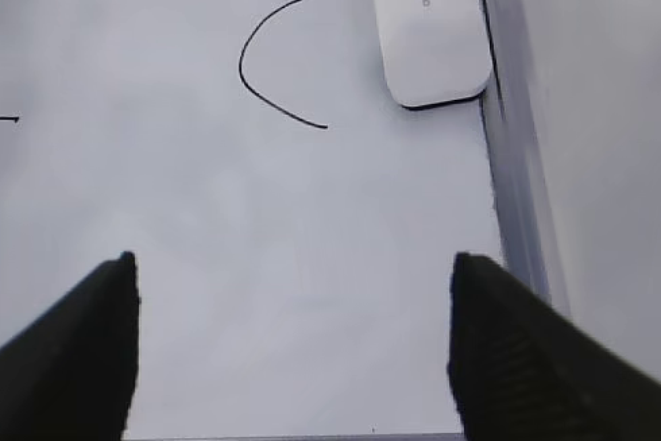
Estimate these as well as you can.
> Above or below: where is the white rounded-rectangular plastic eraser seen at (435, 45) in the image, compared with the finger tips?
Above
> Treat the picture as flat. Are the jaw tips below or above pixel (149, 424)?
Above
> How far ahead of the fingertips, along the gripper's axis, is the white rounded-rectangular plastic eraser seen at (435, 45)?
28.1 cm
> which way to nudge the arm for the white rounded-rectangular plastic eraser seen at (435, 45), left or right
Right
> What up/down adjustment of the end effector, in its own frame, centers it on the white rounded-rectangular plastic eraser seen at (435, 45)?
Down: 2.6 cm
